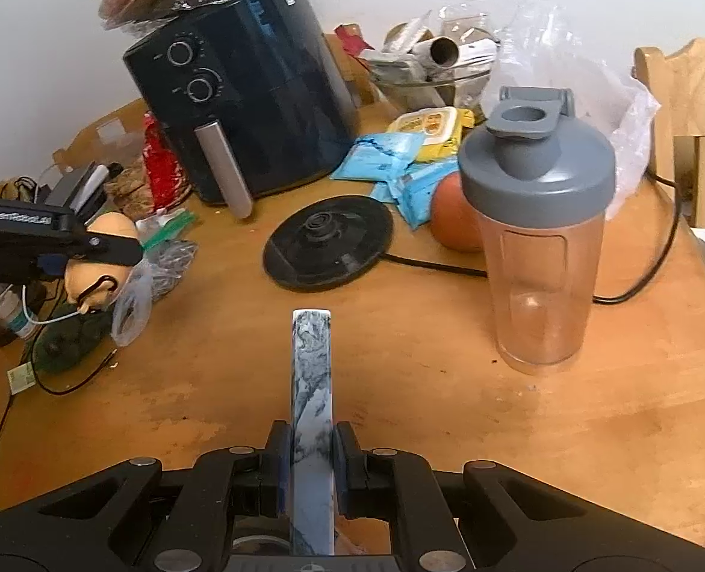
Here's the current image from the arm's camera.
<question>Estimate depth: the spot at pixel (316,420). Measure in centimetres.</question>
<answer>around 12.6 centimeters</answer>
<question>I'd like the distance from the camera to the spot at pixel (277,210). Measure in centimetres.</question>
<answer>around 60.5 centimeters</answer>
<question>What is the direct line distance between the spot at pixel (277,210) and the spot at pixel (568,246) in centimetres?</question>
<answer>around 44.4 centimeters</answer>
<question>Estimate the real-world distance between the spot at pixel (199,394) and the spot at pixel (696,279). Measure in centimetres.</question>
<answer>around 48.8 centimeters</answer>
<question>Compute the depth of the spot at pixel (568,246) in camera coordinates. Measure in centimetres.</question>
<answer>around 22.7 centimeters</answer>
